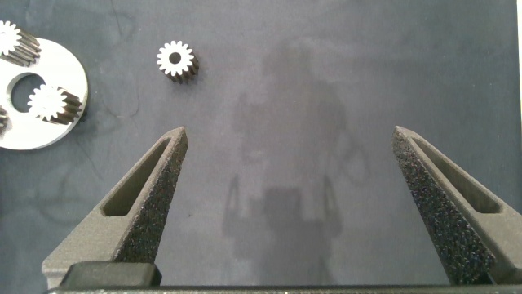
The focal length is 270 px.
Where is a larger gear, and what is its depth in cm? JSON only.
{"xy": [19, 43], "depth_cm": 29.6}
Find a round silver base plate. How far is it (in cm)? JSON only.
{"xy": [29, 134], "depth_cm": 30.7}
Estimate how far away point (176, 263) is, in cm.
29.3
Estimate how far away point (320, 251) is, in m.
0.293
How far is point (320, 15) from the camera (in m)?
0.333
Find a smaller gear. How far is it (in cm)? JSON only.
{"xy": [178, 62], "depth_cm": 31.1}
